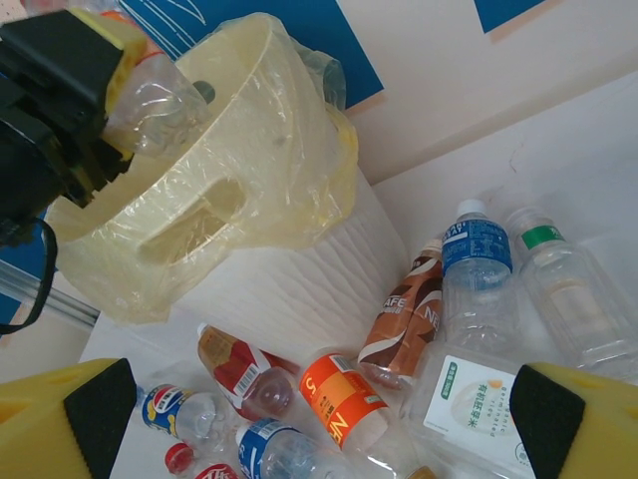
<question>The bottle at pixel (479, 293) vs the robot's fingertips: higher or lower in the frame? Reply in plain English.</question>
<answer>In the frame, the bottle at pixel (479, 293) appears higher than the robot's fingertips.</answer>
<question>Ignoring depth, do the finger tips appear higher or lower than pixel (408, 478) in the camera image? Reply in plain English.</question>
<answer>The finger tips are higher in the camera image.</answer>
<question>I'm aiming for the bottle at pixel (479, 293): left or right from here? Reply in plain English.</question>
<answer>My answer: right.</answer>
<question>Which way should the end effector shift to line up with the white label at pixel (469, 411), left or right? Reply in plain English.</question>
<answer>right</answer>
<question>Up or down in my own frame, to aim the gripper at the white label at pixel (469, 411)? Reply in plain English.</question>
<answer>Shift down.</answer>
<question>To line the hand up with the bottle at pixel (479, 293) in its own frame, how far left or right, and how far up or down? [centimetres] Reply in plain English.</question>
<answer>Go 14.1 centimetres to the right and 12.7 centimetres down.</answer>
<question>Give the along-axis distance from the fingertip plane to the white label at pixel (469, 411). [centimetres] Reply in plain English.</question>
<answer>Approximately 13.8 centimetres.</answer>
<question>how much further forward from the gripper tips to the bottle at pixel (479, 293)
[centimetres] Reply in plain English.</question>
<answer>Something like 22.1 centimetres.</answer>
